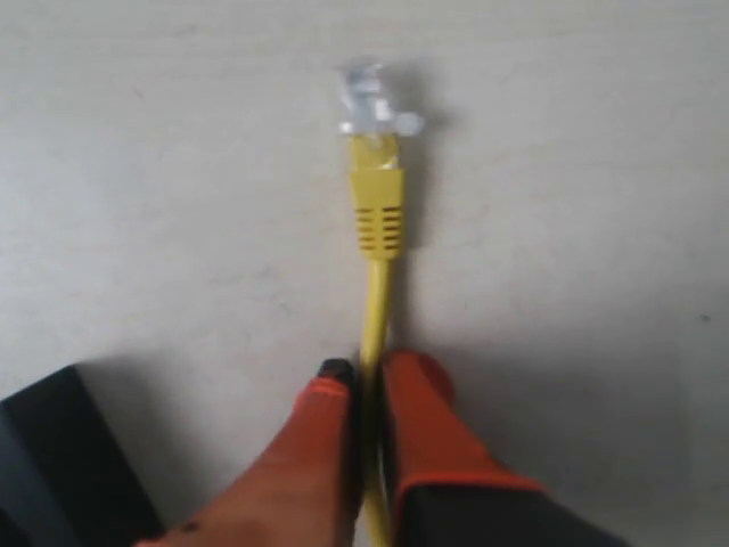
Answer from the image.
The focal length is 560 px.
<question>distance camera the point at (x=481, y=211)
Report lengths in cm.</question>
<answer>12.3 cm or so.</answer>
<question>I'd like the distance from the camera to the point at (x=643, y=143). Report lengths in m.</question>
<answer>Looks like 0.119 m.</answer>
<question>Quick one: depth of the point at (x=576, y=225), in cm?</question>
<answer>Depth: 12.1 cm.</answer>
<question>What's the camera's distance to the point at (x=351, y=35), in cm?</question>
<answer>12.1 cm or so.</answer>
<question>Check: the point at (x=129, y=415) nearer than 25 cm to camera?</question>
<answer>Yes</answer>
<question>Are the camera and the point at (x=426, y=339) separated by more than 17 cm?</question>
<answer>No</answer>
